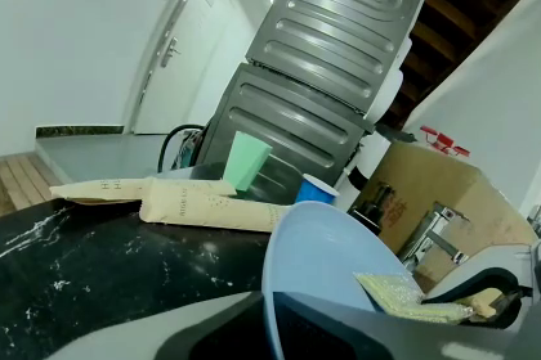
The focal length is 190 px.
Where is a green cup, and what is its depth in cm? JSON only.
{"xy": [247, 156], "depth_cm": 31.5}
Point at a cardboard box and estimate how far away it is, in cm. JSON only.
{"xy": [424, 176], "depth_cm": 48.3}
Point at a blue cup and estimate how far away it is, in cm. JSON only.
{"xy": [313, 190], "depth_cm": 31.9}
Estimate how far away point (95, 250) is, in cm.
11.1
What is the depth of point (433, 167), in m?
0.45
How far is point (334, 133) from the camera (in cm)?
60.6
